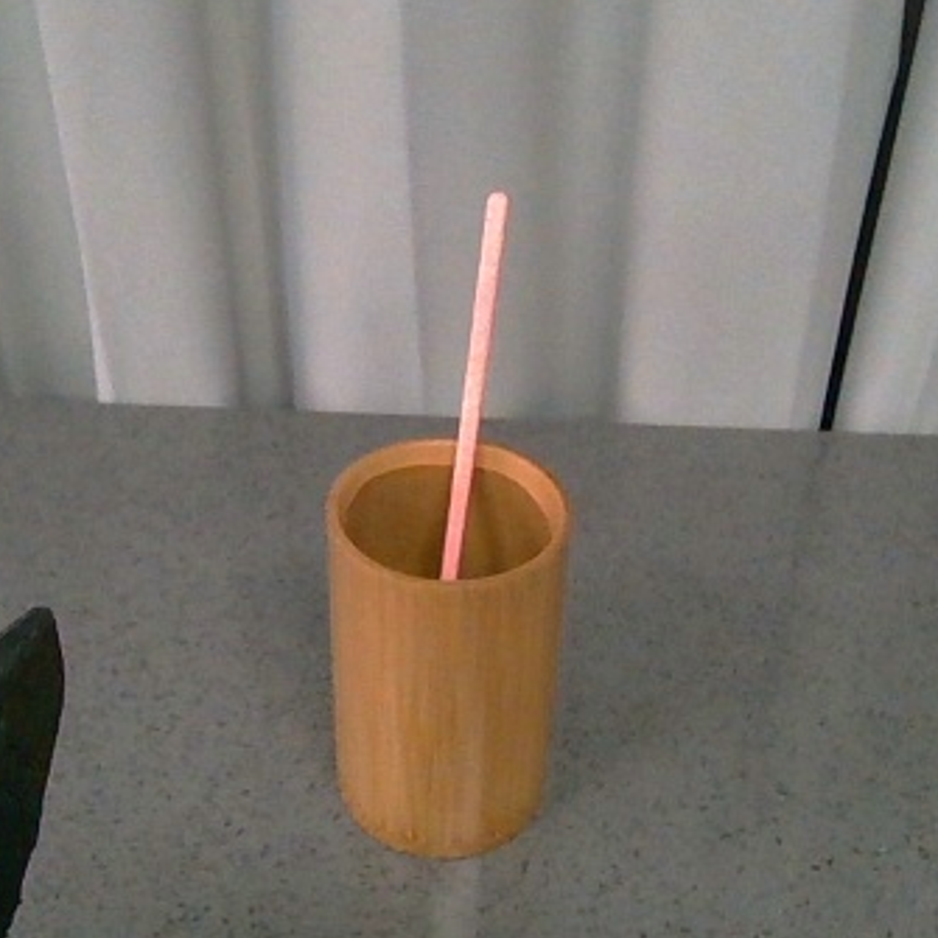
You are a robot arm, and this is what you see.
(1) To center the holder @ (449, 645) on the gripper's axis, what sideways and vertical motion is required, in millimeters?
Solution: 4mm right, 172mm down
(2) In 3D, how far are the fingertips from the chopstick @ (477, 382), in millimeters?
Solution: 297mm
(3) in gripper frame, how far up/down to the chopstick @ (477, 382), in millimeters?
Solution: 125mm down
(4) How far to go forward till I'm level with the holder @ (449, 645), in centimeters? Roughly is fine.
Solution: 19cm
